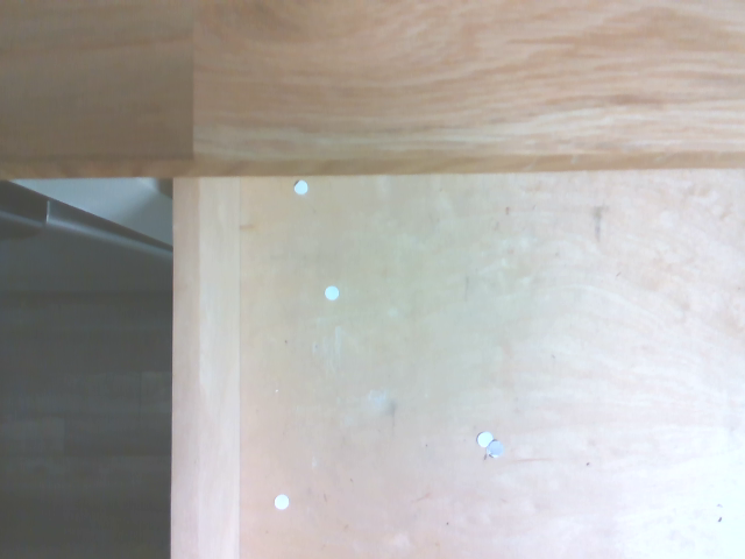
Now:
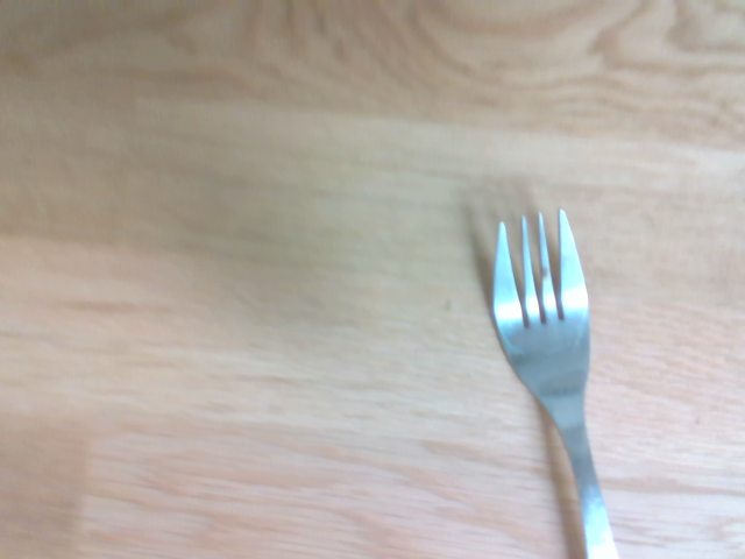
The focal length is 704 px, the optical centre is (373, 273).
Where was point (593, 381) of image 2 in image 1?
out of view
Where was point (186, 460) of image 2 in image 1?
out of view
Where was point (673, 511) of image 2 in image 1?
out of view
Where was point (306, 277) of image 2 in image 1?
out of view
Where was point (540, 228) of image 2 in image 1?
out of view
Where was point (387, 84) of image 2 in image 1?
out of view
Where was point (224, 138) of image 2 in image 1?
out of view
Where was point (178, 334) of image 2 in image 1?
out of view
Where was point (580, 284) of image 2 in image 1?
out of view
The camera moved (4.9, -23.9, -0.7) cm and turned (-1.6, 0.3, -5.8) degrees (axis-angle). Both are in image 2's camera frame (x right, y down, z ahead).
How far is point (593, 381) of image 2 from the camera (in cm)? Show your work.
In image 1: out of view, so can't triangulate
Depth ≈ 21.7 cm
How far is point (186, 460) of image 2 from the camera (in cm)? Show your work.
In image 1: out of view, so can't triangulate
Depth ≈ 21.7 cm
